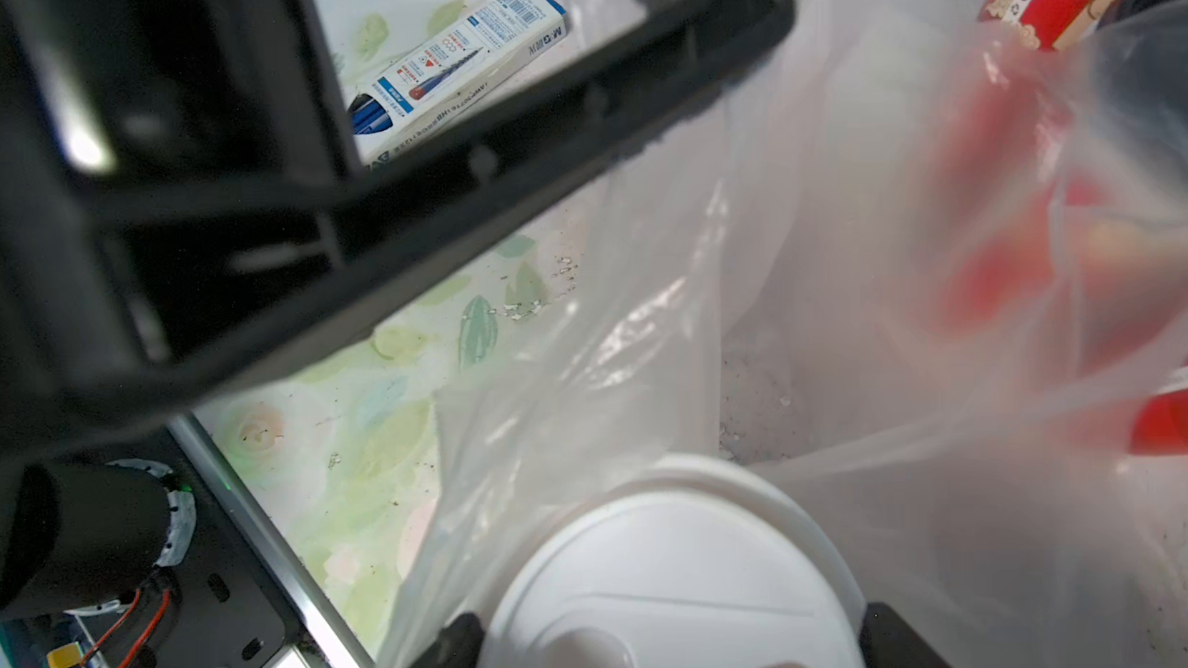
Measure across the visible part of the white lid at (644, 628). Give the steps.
Real size ≈ 6.0 cm
Edge pixels: (488, 628), (855, 628)
Size in the image = 855 − 488 = 367 px
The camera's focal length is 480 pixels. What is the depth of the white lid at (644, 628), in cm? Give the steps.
Depth = focal length × real size ÷ size in the image = 480 × 6.0 ÷ 367 = 7.8 cm
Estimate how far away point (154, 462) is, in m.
0.260
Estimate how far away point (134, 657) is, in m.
0.237
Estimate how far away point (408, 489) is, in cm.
27.1
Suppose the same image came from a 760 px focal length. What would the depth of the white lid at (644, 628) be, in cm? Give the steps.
Depth = focal length × real size ÷ size in the image = 760 × 6.0 ÷ 367 = 12.4 cm
